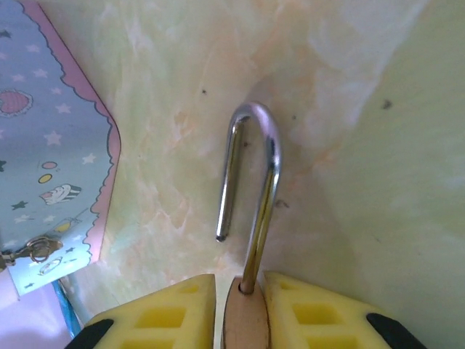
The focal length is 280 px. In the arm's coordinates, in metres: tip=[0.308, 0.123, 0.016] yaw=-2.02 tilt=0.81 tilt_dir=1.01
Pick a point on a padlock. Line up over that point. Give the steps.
Padlock: pixel (245, 320)
Going straight down, the gripper lands at: (239, 285)
Offset right in the picture: about 0.013 m
Offset up in the picture: about 0.003 m
Picture right, in the arm's axes = (cos(yaw), sin(yaw)) = (cos(-2.02), sin(-2.02)) = (-0.434, -0.901)
Picture up, in the arm's axes = (-sin(yaw), cos(yaw)) = (0.901, -0.434)
Move = offset right * picture right + offset up * picture up = 0.013 * (-0.434, -0.901) + 0.003 * (0.901, -0.434) = (-0.003, -0.013) m
Target = tip + move = (0.308, 0.123) + (-0.003, -0.013) = (0.305, 0.110) m
Length of the move = sqrt((-0.003)^2 + (-0.013)^2) = 0.013 m
Already lined up (within 0.02 m)? 0.013 < 0.02, so yes
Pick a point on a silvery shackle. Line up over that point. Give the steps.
Silvery shackle: pixel (262, 218)
Going straight down, the gripper lands at: (239, 285)
Offset right in the picture: about 0.010 m
Offset up in the picture: about 0.029 m
Picture right, in the arm's axes = (cos(yaw), sin(yaw)) = (cos(-2.02), sin(-2.02)) = (-0.434, -0.901)
Picture up, in the arm's axes = (-sin(yaw), cos(yaw)) = (0.901, -0.434)
Move = offset right * picture right + offset up * picture up = 0.010 * (-0.434, -0.901) + 0.029 * (0.901, -0.434) = (0.022, -0.022) m
Target = tip + move = (0.308, 0.123) + (0.022, -0.022) = (0.330, 0.101) m
Length of the move = sqrt(0.022^2 + (-0.022)^2) = 0.031 m
Already lined up (within 0.02 m)? 0.031 >= 0.02, so no
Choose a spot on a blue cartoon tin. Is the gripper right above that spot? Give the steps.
Blue cartoon tin: pixel (43, 145)
Going straight down, the gripper lands at: (239, 285)
Offset right in the picture: about -0.086 m
Offset up in the picture: about 0.038 m
Picture right, in the arm's axes = (cos(yaw), sin(yaw)) = (cos(-2.02), sin(-2.02)) = (-0.434, -0.901)
Picture up, in the arm's axes = (-sin(yaw), cos(yaw)) = (0.901, -0.434)
Move = offset right * picture right + offset up * picture up = -0.086 * (-0.434, -0.901) + 0.038 * (0.901, -0.434) = (0.072, 0.061) m
Target = tip + move = (0.308, 0.123) + (0.072, 0.061) = (0.380, 0.184) m
Length of the move = sqrt(0.072^2 + 0.061^2) = 0.094 m
Lined up (within 0.02 m)? 0.094 >= 0.02, so no
